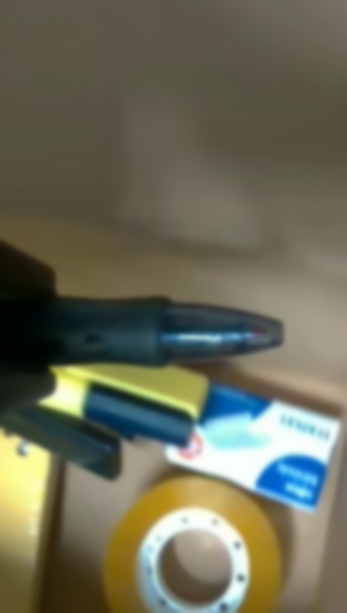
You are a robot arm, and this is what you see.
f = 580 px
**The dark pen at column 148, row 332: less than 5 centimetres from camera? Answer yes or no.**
no

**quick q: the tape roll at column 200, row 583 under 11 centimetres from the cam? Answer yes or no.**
no

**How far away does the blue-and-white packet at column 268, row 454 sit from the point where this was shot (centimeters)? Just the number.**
18

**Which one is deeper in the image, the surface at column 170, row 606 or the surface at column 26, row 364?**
surface at column 170, row 606

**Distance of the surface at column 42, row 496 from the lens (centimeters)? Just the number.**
19

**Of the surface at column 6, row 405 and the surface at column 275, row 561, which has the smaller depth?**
surface at column 6, row 405

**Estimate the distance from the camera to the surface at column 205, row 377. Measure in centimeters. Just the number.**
18

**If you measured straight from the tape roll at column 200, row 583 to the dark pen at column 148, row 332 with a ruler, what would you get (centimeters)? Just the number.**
13

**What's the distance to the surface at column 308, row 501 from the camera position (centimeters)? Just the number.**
18

